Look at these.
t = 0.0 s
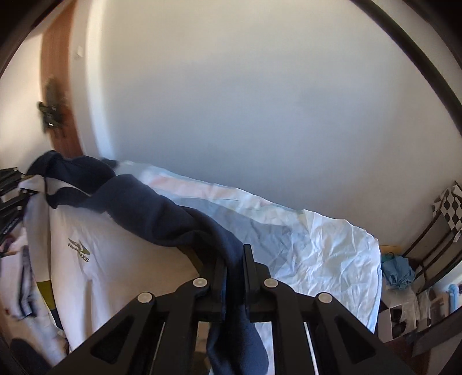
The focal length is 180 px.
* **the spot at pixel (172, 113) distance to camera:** 81 cm.
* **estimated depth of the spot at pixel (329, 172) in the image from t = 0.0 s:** 78 cm.
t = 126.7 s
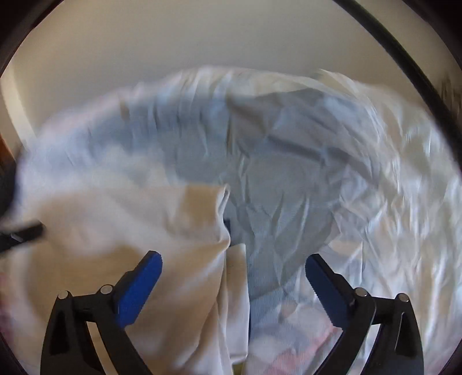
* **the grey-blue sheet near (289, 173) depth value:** 18 cm.
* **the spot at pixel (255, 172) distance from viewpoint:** 19 cm.
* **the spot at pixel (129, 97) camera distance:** 21 cm.
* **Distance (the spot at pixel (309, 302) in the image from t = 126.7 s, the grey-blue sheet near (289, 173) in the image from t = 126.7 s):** 13 cm.
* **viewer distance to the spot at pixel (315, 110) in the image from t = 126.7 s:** 18 cm.
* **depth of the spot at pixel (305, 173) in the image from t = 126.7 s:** 18 cm.
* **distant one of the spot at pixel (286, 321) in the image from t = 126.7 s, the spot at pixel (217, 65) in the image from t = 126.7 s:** The spot at pixel (217, 65) in the image from t = 126.7 s.
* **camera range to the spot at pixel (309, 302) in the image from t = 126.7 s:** 12 cm.
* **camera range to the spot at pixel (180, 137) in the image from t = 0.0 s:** 90 cm.
